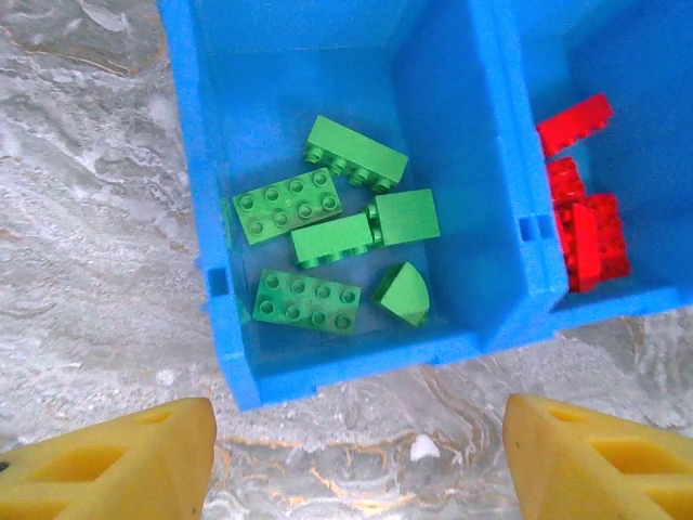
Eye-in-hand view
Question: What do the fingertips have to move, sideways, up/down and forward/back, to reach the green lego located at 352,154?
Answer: Left by 0.1 in, up by 0.7 in, forward by 7.9 in

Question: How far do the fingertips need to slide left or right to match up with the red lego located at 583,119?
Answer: Right by 6.4 in

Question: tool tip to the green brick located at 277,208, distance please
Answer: ~7.5 in

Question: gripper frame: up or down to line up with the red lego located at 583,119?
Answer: Up

